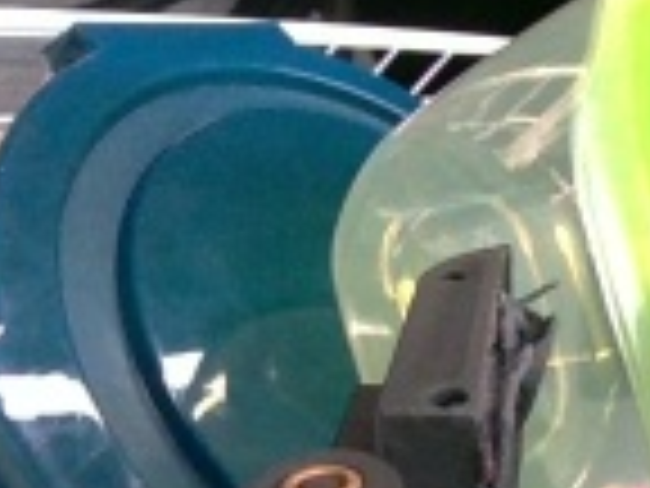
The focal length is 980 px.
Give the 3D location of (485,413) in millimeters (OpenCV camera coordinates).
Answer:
(13, 14, 79)

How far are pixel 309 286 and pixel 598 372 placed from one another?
7.4 centimetres

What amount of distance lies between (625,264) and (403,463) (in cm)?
3.3

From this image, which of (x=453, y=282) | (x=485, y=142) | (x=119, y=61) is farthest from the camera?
(x=119, y=61)

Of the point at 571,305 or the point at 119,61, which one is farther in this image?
the point at 119,61

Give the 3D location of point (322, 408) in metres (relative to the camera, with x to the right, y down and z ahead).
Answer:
(0.000, 0.026, 0.158)

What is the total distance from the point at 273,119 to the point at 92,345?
7.3cm

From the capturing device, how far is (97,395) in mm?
138

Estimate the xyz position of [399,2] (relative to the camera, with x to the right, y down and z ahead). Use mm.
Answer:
(116, -354, 1475)

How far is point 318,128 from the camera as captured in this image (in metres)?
0.208

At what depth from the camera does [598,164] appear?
9.6cm

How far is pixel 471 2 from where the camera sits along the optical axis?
4.554 feet

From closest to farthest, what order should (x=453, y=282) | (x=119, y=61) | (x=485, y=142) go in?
(x=453, y=282) < (x=485, y=142) < (x=119, y=61)

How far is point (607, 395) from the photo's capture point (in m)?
0.110

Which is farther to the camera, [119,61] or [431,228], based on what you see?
[119,61]

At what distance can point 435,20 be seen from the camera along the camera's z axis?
1434 mm

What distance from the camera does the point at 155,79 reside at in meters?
0.186

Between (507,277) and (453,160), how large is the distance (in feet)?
0.135

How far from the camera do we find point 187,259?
0.534 feet

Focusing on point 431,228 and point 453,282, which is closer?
point 453,282

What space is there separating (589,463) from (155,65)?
111 mm

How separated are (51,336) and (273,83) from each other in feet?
0.287

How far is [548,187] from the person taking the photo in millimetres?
120
